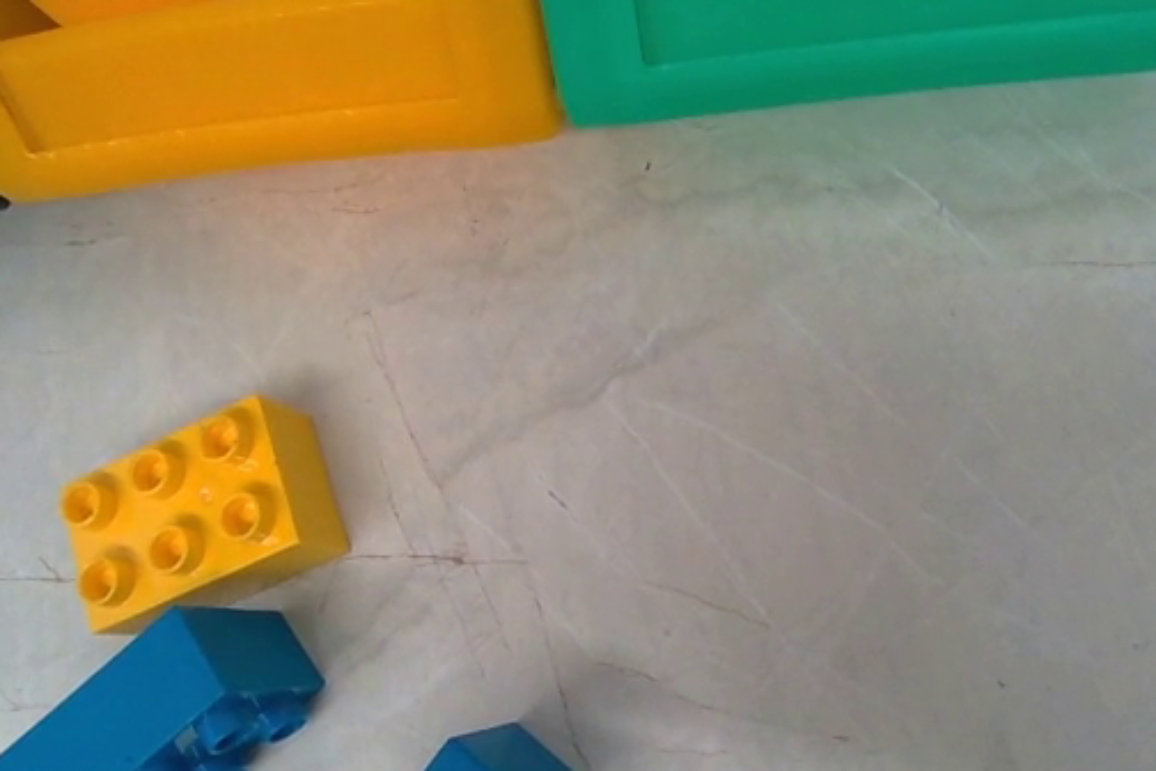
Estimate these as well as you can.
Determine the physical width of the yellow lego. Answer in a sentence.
To grasp the yellow lego, the gripper must open about 3.5cm.
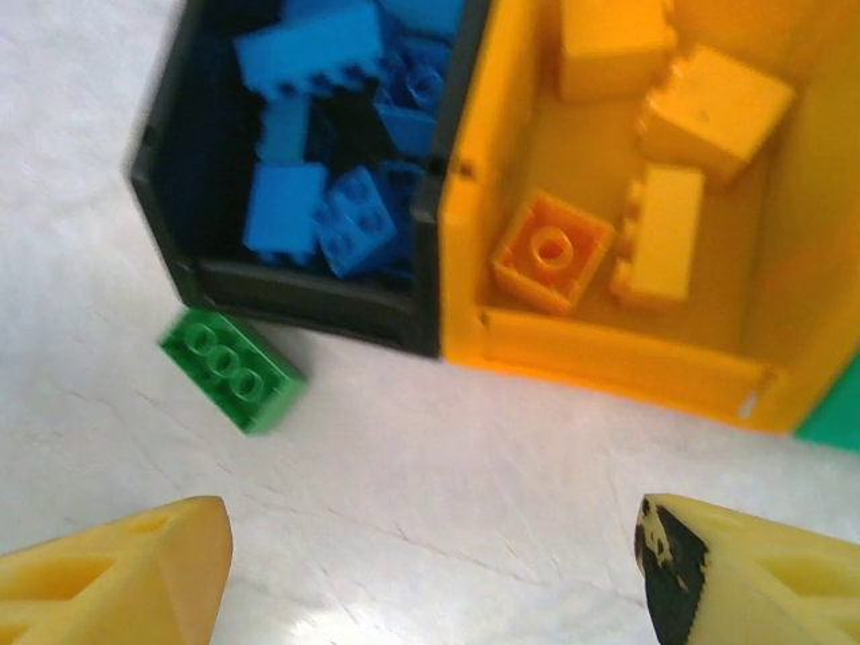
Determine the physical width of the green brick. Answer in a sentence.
To grasp the green brick, the gripper must open about 3.5cm.
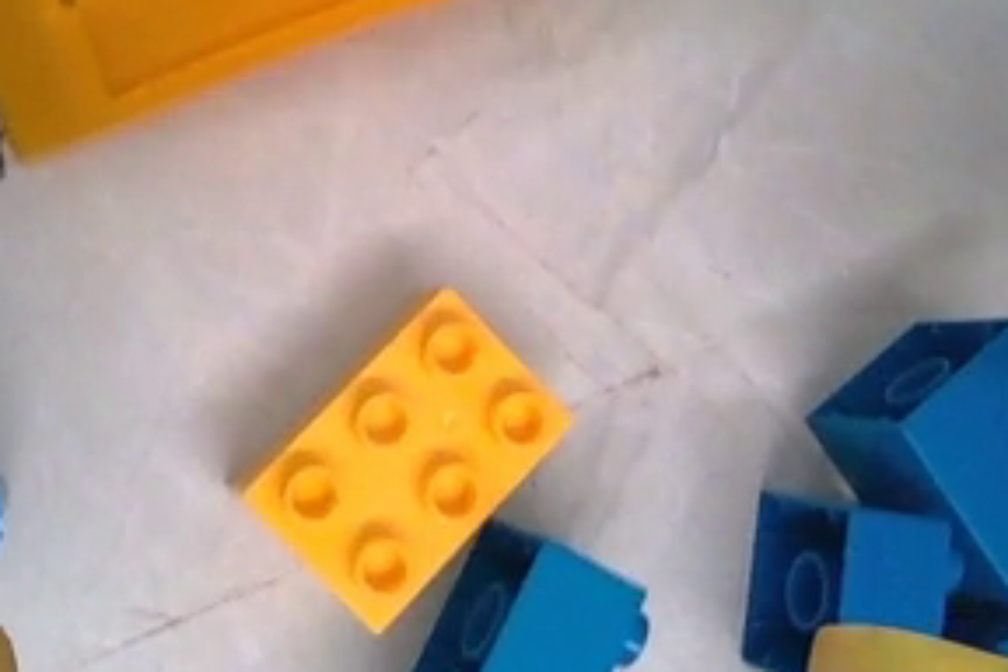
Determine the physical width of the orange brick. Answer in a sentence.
To grasp the orange brick, the gripper must open about 3.1cm.
